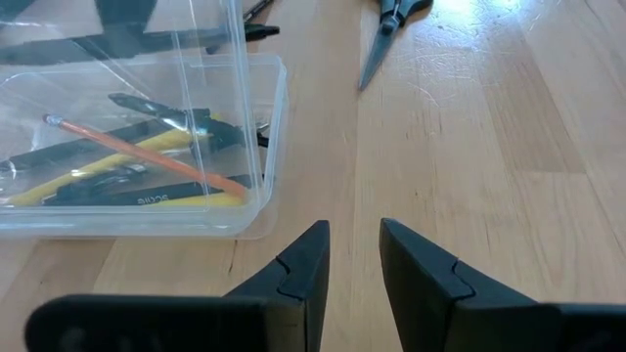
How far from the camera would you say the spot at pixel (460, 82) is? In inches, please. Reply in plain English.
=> I'd estimate 9.6 inches.
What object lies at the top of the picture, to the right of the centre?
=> It is a pair of scissors, only partly in view.
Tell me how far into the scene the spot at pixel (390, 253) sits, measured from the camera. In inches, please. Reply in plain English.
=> Roughly 3.5 inches from the viewpoint.
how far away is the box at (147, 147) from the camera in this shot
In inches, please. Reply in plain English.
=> Roughly 8.6 inches.
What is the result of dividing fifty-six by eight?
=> Fifty-six divided by eight is seven.
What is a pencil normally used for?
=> Writing or drawing
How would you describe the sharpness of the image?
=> Slightly soft and blurry
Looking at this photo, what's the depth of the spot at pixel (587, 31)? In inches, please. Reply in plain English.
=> Close to 10.7 inches.
